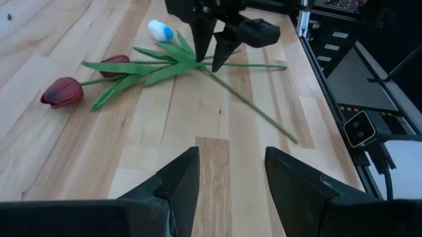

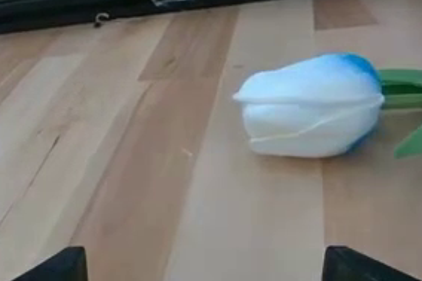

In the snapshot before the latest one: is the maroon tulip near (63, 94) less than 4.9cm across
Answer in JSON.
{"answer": true}
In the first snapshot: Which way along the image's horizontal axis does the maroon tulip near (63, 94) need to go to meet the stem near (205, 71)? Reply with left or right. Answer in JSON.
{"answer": "right"}
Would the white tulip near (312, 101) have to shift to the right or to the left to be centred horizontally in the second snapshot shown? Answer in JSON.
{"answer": "left"}
